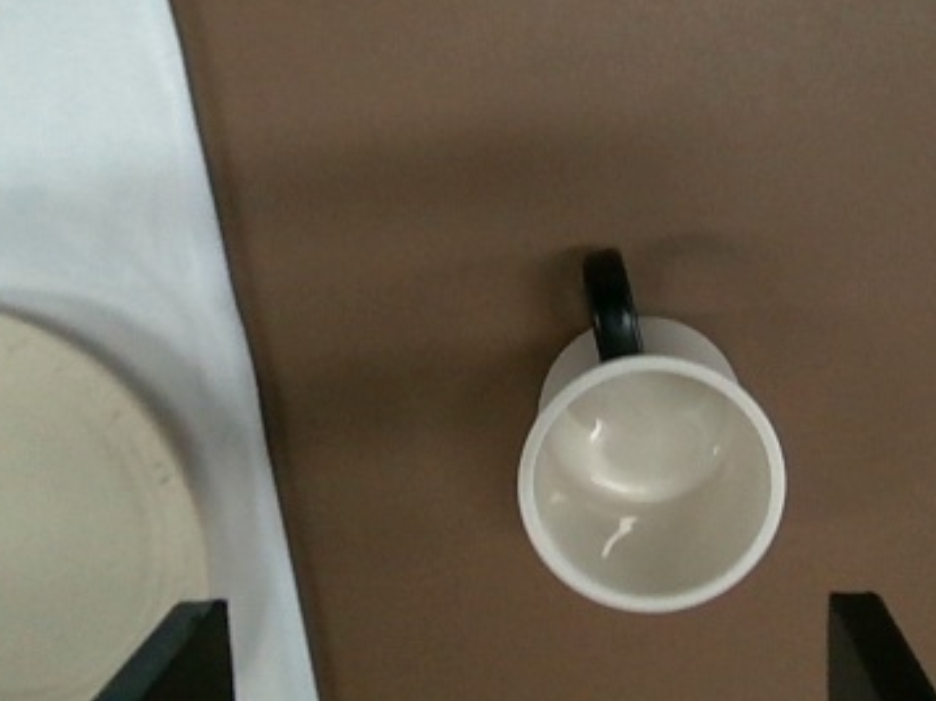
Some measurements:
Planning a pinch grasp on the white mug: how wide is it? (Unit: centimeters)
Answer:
Around 9.6 cm.
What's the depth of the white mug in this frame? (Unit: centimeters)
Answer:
Around 44.1 cm.
